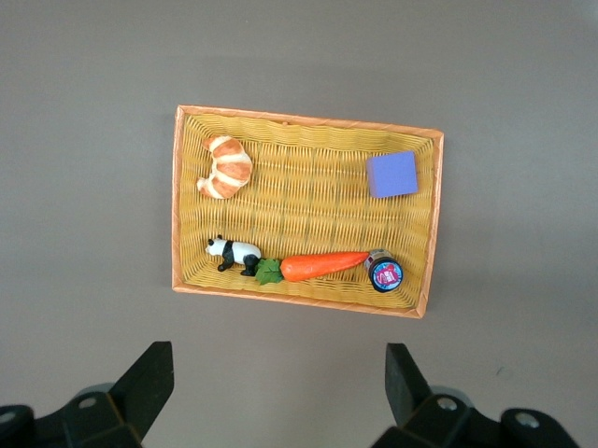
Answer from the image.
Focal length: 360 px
### distance left right from fingers to the small bottle? Report lengths in centimeters. Use signs: + is right.
12.9

### If the hand keeps moving straight where it points, how far until the fingertips are level with the small bottle? Report lengths in centimeters.
35.1

